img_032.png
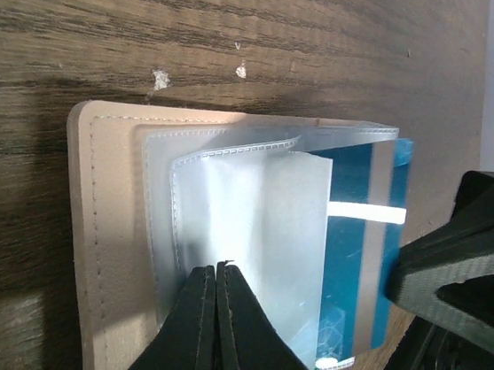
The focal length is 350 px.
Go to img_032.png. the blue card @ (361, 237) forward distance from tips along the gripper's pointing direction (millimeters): 25
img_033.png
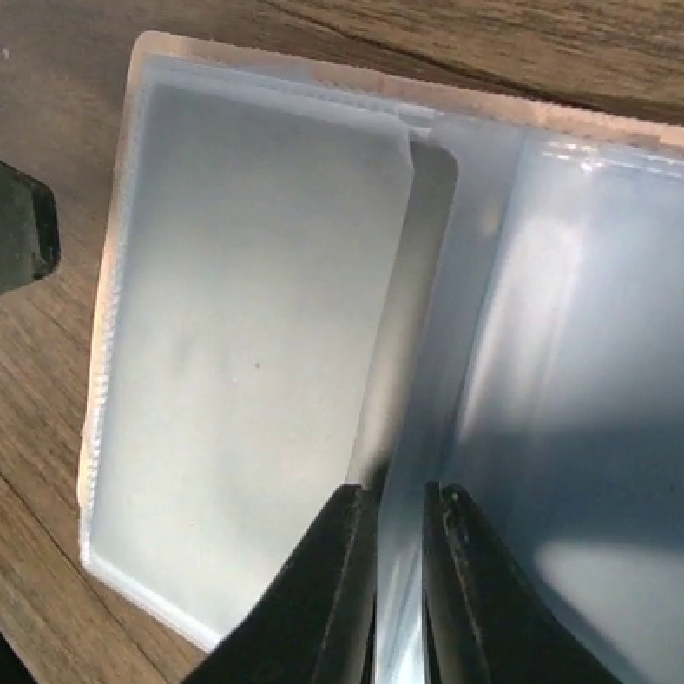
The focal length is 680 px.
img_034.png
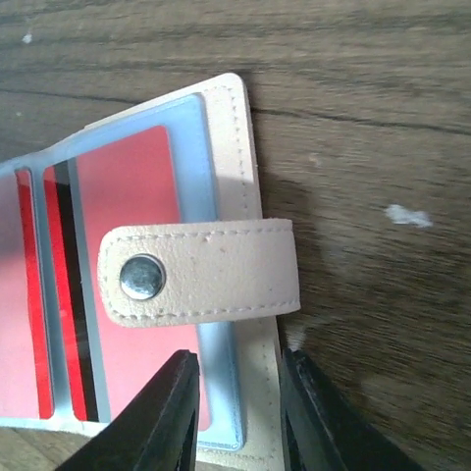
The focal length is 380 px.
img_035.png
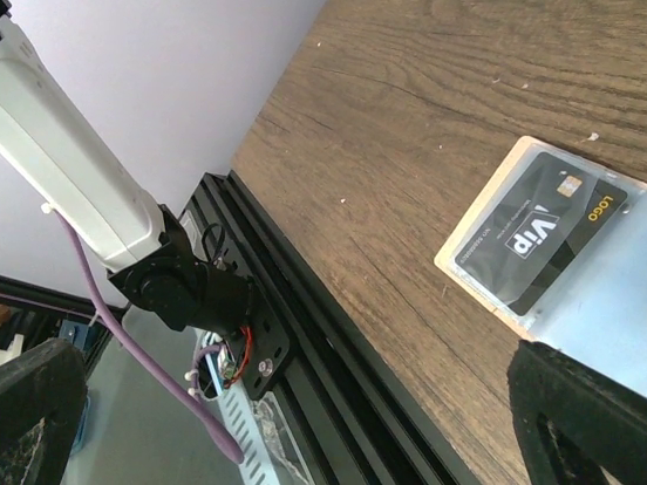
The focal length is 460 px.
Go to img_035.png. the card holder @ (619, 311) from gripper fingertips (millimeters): 201
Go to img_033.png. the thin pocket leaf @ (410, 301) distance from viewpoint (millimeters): 90
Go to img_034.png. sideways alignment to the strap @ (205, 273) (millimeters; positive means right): -8
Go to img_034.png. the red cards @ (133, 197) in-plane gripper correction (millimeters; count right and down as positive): -31, -34
